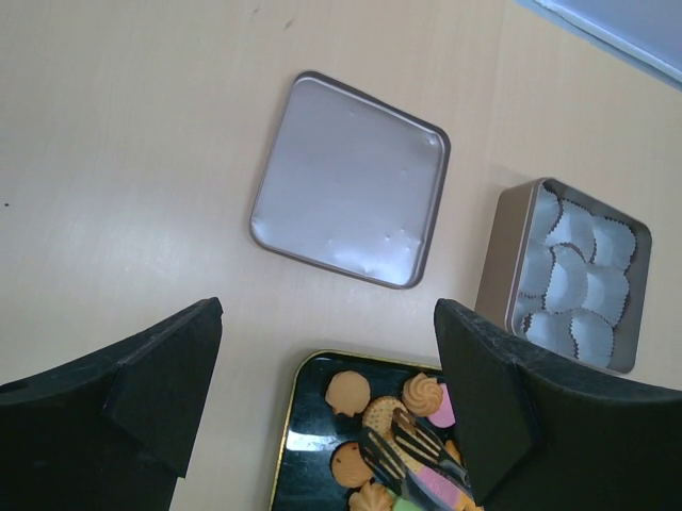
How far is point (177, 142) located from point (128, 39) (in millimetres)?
100

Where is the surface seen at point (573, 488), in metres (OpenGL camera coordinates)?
(0.037, -0.036, -0.066)

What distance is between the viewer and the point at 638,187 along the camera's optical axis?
0.574 metres

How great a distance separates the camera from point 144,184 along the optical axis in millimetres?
364

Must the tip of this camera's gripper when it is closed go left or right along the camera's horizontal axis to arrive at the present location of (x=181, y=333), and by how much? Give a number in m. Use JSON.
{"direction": "left", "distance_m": 0.039}

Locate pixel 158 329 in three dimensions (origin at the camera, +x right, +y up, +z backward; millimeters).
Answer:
(-50, -18, -112)

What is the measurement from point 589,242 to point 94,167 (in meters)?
0.531

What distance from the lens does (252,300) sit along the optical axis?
0.386m

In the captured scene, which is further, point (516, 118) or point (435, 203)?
point (516, 118)

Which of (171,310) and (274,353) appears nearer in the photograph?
(171,310)

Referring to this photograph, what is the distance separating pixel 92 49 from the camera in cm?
35.8

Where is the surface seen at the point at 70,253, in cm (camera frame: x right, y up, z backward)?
(-22.5, 0.6, -34.0)

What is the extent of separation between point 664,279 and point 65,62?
74.5 centimetres

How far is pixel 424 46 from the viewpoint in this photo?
1.556 ft

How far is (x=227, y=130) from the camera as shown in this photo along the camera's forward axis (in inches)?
15.43

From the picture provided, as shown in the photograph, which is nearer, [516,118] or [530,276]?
[530,276]

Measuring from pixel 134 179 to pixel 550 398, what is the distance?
376mm

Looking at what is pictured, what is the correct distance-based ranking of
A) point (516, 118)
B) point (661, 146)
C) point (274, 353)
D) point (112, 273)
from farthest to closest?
point (661, 146) → point (516, 118) → point (274, 353) → point (112, 273)

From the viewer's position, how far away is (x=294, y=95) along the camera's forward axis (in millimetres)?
416

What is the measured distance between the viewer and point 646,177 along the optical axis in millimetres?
581

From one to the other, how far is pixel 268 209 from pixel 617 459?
0.368 metres

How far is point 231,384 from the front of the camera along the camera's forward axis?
37.4 cm

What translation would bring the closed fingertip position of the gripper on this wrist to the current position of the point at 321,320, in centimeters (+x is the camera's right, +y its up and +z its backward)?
(-1.6, -4.2, -25.7)

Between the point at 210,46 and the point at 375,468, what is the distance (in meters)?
0.431

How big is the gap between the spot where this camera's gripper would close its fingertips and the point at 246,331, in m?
0.252

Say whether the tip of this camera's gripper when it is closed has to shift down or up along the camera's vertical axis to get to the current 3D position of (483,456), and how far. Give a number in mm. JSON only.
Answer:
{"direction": "down", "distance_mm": 33}

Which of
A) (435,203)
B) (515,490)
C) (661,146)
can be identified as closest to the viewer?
(515,490)
